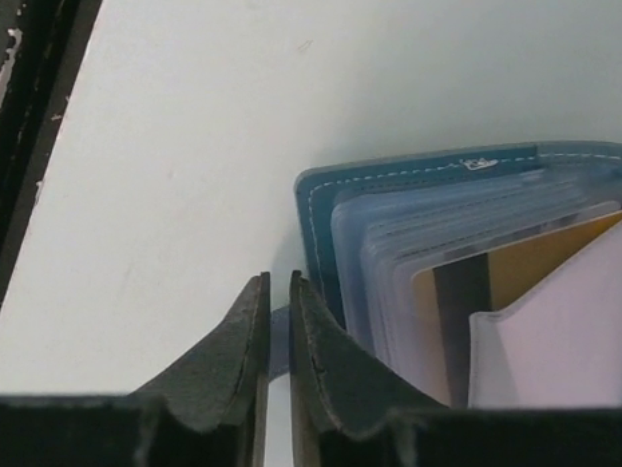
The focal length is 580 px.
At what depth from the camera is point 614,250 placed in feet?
0.45

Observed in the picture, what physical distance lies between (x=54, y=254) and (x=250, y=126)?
0.06 m

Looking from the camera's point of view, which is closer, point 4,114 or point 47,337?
point 4,114

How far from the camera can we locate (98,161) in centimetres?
14.6

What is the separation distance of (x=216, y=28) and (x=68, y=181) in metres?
0.05

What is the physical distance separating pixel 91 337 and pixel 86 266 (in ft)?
0.07

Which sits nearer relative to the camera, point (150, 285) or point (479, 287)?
point (479, 287)

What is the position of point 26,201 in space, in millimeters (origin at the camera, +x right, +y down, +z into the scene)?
(-74, -8, 146)

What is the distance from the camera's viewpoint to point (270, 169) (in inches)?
6.01

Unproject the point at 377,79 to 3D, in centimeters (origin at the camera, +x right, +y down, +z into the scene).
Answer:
(1.7, -4.0, 14.9)

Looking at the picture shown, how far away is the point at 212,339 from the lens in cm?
10.0

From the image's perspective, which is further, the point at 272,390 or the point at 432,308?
the point at 272,390

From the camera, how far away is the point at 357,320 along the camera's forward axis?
15.4cm

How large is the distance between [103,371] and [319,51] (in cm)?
10.8

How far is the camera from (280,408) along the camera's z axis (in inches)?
6.97

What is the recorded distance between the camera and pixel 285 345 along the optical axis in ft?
0.53

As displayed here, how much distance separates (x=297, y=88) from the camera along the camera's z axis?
147mm

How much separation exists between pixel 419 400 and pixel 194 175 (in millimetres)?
94

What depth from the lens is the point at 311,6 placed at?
0.462 ft

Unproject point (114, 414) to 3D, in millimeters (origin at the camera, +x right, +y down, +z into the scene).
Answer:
(-11, 10, 33)

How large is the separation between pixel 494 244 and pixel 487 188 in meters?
0.02
